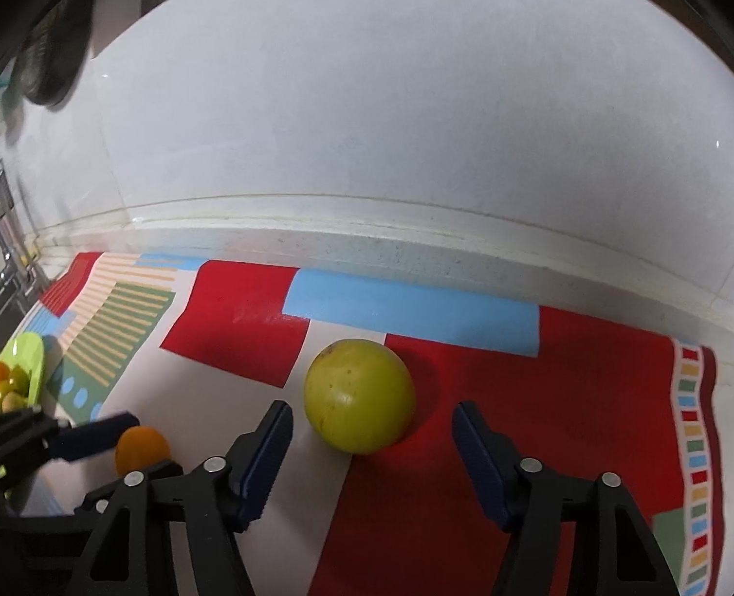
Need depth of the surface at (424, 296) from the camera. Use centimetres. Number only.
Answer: 18.2
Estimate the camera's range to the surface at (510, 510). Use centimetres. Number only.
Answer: 5.6
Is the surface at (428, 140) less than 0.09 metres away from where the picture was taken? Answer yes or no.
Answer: No.
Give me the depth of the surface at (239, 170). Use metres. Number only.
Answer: 0.190
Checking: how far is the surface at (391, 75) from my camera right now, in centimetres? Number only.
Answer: 12.8
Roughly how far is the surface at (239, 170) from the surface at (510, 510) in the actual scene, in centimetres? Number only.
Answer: 23.7
